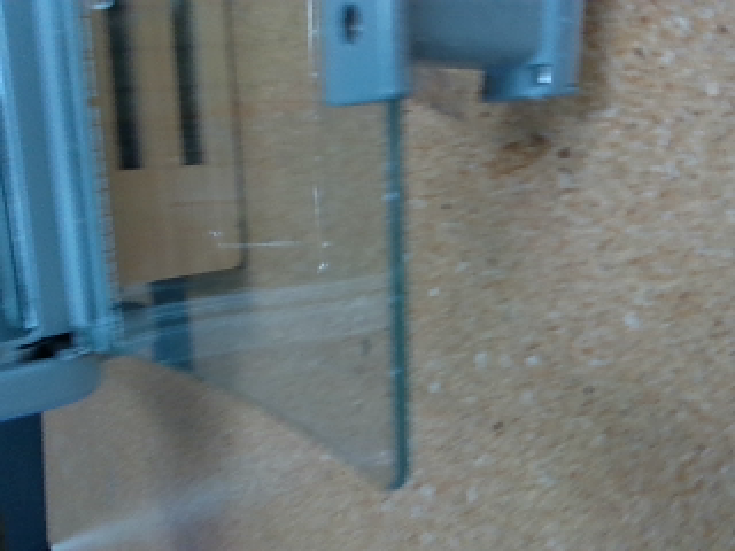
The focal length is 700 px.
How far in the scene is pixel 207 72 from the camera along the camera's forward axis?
0.28 meters

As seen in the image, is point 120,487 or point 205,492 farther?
point 120,487

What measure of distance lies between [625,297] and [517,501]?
7.1 centimetres

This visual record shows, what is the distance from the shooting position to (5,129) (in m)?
0.24

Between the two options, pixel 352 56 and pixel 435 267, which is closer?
pixel 352 56

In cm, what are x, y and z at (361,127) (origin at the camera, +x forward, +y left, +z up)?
(22.6, 0.6, 4.7)

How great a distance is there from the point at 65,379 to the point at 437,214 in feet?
0.50

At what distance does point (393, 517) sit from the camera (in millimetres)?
245

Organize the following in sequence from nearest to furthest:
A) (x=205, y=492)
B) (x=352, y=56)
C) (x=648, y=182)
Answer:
(x=352, y=56) → (x=648, y=182) → (x=205, y=492)

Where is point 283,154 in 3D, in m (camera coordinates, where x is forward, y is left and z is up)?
(0.265, 0.036, 0.045)

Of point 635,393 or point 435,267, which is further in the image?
point 435,267

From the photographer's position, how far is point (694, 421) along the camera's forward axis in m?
0.15

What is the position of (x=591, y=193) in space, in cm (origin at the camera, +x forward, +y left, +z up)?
(16.2, -4.9, 1.8)

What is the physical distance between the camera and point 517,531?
0.20 meters

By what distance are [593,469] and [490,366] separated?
3.9 cm

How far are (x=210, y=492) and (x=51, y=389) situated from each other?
0.496ft

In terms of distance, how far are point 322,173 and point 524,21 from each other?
12.1 cm

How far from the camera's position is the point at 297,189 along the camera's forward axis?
0.857 feet

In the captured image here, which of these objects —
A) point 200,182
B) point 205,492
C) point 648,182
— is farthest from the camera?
point 205,492

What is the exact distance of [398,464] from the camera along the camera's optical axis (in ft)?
0.44

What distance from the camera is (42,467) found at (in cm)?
77.4

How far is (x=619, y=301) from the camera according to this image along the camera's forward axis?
0.527 ft

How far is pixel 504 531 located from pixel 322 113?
14.6 centimetres
